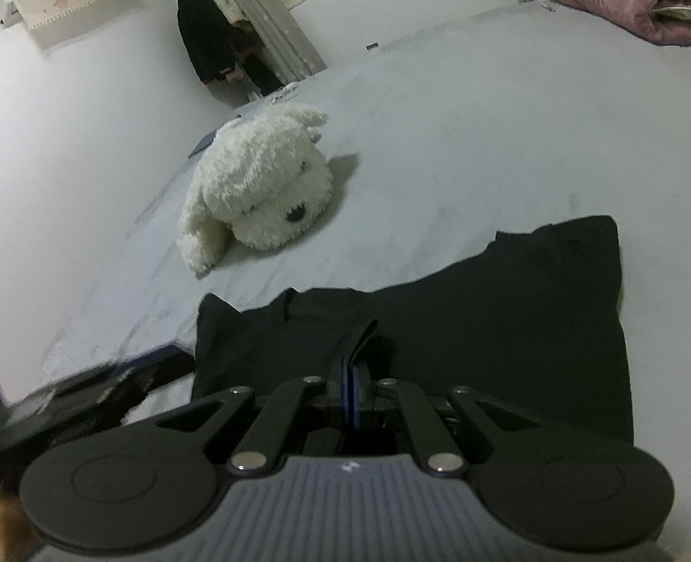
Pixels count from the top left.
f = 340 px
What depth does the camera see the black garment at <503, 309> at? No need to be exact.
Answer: 15 centimetres
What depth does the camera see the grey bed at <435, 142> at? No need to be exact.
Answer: 30 centimetres
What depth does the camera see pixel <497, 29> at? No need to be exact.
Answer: 51 centimetres
